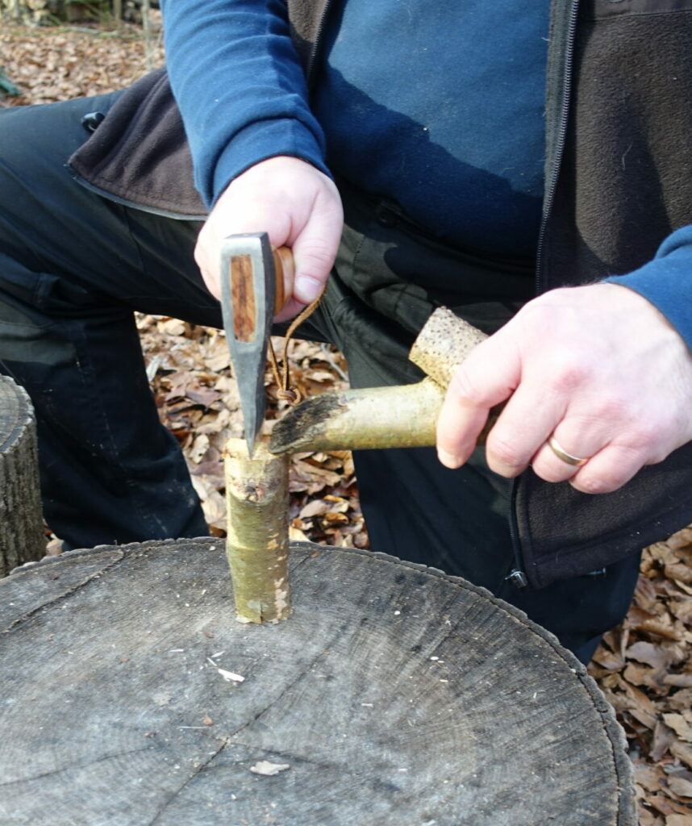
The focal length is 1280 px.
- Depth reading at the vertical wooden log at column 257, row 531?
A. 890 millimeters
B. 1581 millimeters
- A
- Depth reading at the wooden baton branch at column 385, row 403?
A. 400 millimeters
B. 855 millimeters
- B
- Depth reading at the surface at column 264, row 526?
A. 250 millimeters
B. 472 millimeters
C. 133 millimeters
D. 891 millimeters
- D
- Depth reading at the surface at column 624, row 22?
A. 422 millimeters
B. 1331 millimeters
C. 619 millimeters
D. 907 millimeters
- D
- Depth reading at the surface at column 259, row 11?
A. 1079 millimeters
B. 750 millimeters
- A
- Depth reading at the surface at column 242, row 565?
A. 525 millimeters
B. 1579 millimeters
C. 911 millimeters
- C
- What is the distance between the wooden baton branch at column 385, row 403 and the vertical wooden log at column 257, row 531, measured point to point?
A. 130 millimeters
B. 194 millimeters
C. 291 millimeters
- A
